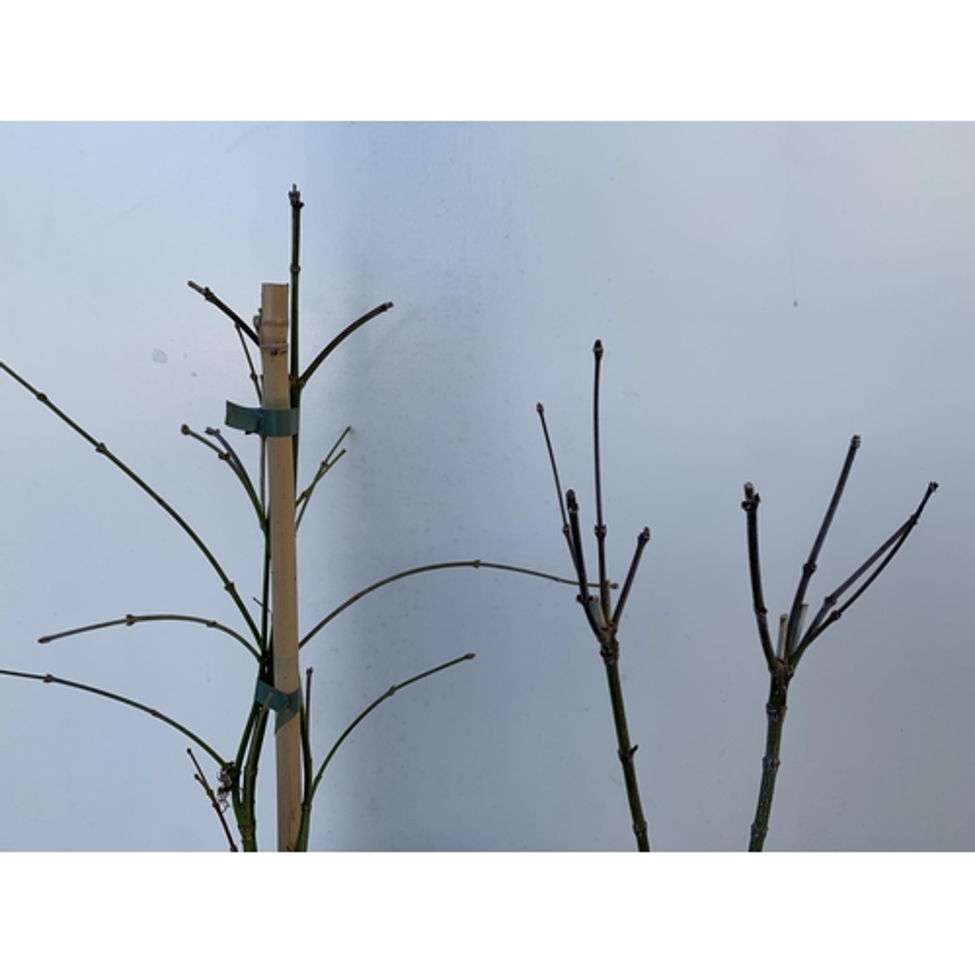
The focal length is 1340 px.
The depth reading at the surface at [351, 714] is 88.2 centimetres.
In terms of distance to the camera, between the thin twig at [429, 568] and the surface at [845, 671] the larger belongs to the surface at [845, 671].
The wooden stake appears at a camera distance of 72.6 centimetres.
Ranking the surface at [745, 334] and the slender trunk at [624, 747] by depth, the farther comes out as the surface at [745, 334].
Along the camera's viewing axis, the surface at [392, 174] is 83.8 centimetres out.
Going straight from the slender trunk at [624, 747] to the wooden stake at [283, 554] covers 20.8 centimetres.
